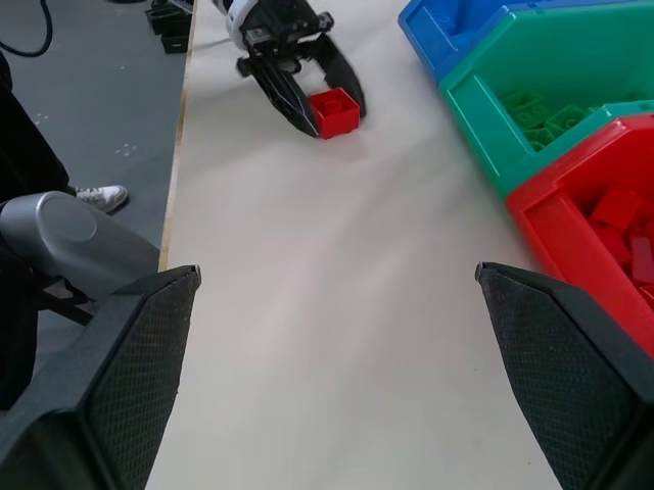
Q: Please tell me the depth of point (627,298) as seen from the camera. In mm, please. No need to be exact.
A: 175 mm.
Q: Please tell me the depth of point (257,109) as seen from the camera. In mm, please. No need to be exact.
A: 332 mm.
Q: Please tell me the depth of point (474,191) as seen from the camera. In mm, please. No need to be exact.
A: 283 mm.
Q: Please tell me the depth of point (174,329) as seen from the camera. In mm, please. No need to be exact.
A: 85 mm.
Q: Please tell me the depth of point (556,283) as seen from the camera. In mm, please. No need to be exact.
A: 80 mm.
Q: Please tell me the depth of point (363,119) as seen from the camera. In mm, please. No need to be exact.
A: 330 mm.
